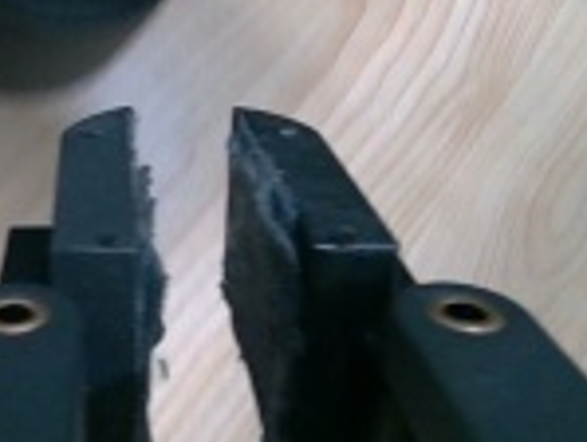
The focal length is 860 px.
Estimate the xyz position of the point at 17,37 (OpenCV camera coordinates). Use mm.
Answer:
(-58, -39, 173)

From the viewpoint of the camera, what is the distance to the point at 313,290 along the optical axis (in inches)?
3.21

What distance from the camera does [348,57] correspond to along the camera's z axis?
377mm

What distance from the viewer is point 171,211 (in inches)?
11.97

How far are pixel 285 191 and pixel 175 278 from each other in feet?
0.68

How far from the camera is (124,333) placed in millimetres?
81

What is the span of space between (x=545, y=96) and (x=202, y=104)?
0.553 feet

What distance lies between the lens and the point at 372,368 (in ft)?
0.28

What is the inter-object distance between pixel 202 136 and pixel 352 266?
25.0 cm

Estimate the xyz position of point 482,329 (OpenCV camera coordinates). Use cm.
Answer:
(1.5, 0.9, 7.6)

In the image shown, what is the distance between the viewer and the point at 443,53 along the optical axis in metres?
0.40

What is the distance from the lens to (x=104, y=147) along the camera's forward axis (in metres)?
0.10

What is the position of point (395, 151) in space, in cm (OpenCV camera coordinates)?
(3.9, -2.8, 36.3)

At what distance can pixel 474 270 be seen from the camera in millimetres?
351

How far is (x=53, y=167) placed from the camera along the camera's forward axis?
0.29 metres

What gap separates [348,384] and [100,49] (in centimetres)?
13.1
